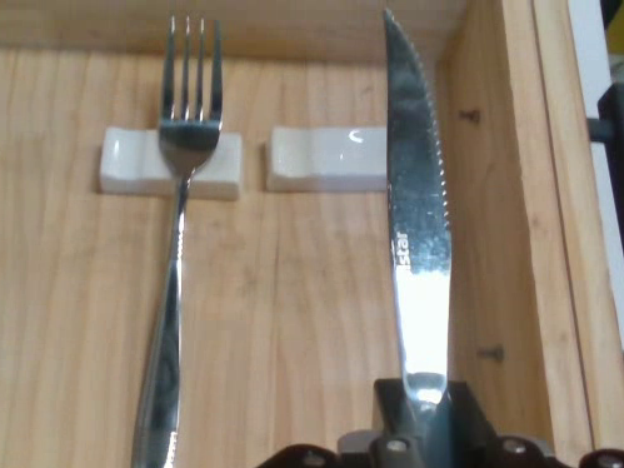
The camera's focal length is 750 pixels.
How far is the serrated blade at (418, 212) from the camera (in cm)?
18.4
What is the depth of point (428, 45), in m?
0.435
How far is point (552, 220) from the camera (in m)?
0.319
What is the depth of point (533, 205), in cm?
32.1
